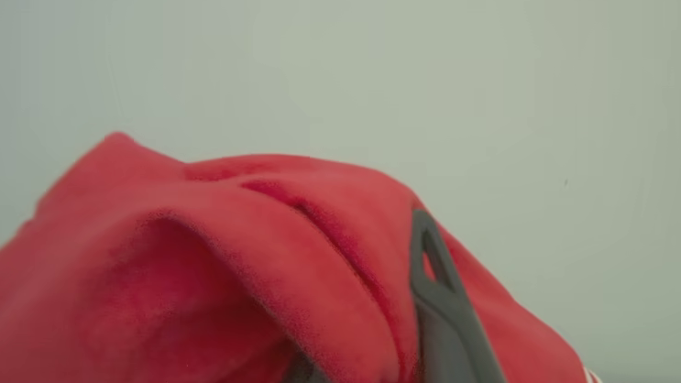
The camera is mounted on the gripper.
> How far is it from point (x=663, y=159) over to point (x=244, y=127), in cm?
52.0 cm
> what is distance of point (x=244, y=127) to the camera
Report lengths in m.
0.542 m
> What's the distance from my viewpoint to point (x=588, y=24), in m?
0.486 m
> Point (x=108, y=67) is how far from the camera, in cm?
52.1 cm
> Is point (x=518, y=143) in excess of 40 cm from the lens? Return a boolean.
true
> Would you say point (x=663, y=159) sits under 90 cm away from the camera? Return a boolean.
true
